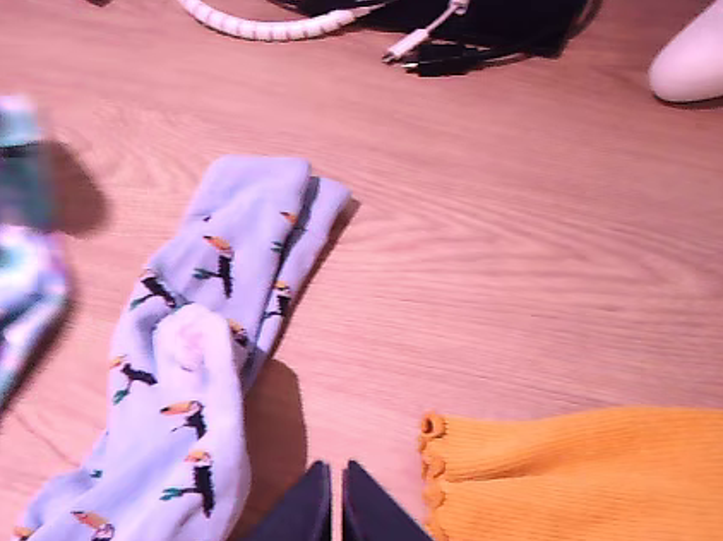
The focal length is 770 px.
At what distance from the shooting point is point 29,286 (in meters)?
0.39

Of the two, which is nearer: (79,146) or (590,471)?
(590,471)

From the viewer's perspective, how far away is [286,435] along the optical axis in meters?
0.34

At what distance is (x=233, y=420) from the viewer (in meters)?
0.29

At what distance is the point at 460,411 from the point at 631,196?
0.16 metres

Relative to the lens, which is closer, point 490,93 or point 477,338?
point 477,338

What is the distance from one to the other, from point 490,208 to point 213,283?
152 millimetres

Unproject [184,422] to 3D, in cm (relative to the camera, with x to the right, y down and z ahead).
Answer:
(-7.3, 6.2, 31.3)

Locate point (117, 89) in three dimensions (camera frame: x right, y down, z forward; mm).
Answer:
(-161, -119, 514)

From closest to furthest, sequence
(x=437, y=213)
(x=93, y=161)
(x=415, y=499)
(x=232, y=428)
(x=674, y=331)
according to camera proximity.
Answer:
(x=232, y=428) < (x=415, y=499) < (x=674, y=331) < (x=437, y=213) < (x=93, y=161)

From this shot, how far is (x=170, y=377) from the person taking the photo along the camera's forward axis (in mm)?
321

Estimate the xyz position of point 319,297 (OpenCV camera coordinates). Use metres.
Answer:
(-0.021, 0.013, 0.389)

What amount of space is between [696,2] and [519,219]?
21.4 cm

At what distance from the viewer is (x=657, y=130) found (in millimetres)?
441

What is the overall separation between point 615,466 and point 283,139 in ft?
0.88

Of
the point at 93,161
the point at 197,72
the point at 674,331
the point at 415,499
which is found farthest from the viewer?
the point at 197,72

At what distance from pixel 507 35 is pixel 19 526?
389 mm

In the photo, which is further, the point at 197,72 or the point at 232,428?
the point at 197,72

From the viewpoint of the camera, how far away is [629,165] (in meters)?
0.43

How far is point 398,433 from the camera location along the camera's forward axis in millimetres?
337

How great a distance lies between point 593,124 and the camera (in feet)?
1.48

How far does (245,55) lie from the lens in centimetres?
52.4

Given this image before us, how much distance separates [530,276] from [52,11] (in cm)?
41.7
